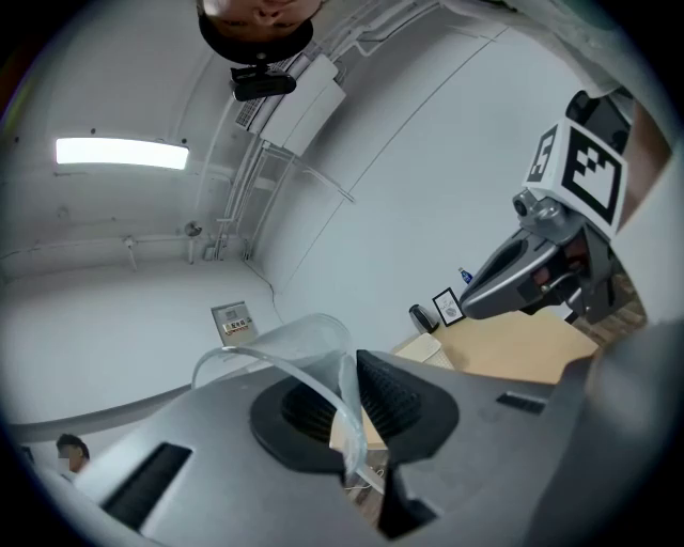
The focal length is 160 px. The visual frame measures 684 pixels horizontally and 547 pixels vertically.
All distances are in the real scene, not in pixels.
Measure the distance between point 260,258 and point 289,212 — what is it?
3.072ft

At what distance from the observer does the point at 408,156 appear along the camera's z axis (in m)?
1.090

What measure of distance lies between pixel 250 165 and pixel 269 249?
3.707 feet

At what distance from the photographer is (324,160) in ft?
5.057

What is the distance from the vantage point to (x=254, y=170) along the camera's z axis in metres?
1.528

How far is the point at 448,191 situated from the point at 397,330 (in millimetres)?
1183

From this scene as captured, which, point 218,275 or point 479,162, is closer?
point 479,162

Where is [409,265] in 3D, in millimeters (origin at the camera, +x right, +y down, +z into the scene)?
(518, -61, 1213)

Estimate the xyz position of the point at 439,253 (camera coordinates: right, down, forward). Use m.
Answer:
(0.702, -0.143, 1.078)

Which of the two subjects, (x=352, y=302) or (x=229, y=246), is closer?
(x=352, y=302)

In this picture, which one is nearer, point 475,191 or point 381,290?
point 475,191

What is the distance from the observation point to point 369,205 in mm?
1343

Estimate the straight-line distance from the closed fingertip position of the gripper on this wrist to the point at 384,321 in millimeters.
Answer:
1372

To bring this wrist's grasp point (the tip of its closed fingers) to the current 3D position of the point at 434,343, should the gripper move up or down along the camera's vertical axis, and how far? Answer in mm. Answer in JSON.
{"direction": "down", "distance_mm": 223}

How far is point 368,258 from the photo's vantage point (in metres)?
1.406

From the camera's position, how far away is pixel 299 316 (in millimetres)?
2008

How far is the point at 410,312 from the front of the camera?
108.9 centimetres

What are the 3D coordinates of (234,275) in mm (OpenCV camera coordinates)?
(-1569, 27, 2069)

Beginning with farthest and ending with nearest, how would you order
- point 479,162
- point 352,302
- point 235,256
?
1. point 235,256
2. point 352,302
3. point 479,162

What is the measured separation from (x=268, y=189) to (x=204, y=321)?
5.946ft

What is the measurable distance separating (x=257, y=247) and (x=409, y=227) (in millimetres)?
2209

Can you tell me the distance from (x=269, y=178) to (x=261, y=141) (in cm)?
56.5

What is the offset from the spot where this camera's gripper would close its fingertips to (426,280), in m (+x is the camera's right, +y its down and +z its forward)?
(0.624, 0.002, 1.040)

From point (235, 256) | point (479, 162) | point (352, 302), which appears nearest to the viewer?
point (479, 162)

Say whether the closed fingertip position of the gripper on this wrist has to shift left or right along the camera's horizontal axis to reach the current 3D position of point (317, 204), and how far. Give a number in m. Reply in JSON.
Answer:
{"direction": "left", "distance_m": 0.284}

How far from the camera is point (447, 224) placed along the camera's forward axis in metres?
1.023

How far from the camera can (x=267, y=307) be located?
6.936 ft
